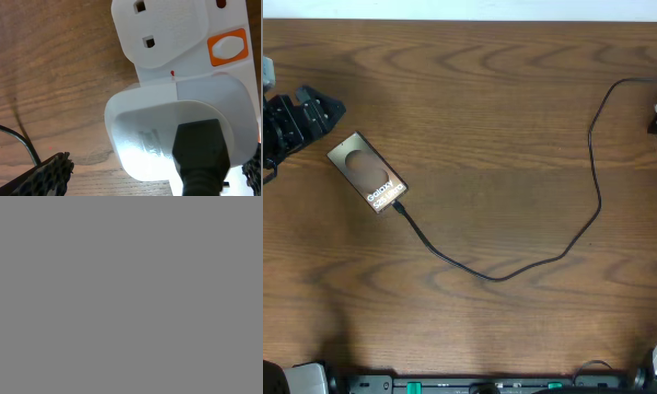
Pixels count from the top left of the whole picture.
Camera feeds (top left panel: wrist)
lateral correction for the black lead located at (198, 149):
right
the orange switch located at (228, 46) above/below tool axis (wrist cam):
6cm up
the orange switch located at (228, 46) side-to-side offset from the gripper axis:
4cm right
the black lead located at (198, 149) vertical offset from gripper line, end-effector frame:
3cm up
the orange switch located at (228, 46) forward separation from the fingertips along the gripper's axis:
2cm
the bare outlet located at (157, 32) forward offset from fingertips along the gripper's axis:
3cm
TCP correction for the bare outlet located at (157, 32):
0cm right and 6cm up
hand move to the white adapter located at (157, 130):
0cm right, 3cm up and 1cm back
